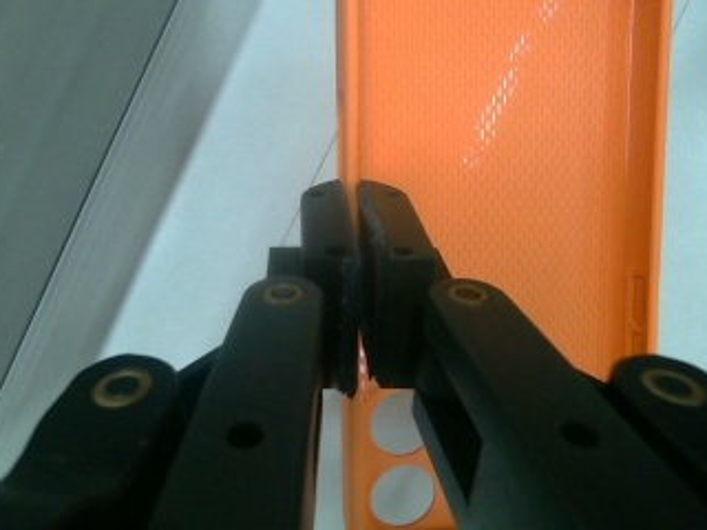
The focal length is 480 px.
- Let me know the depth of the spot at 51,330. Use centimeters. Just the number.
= 15.9
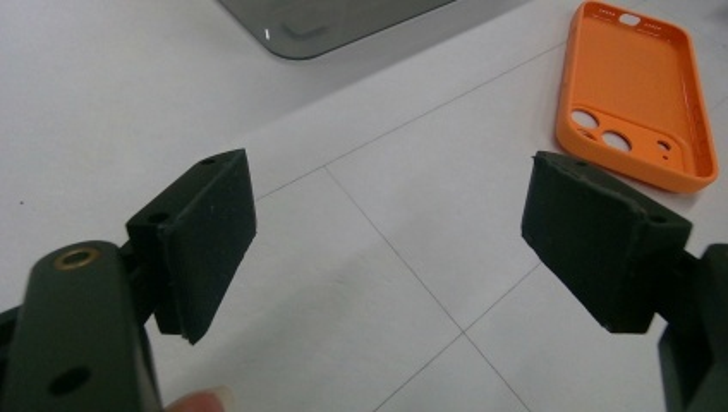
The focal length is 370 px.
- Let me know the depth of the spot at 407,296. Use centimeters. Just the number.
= 14.3
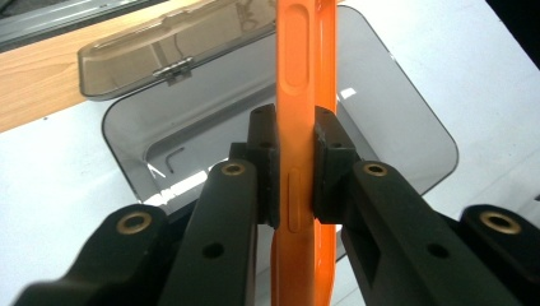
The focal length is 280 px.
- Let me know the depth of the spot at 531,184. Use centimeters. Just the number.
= 35.2
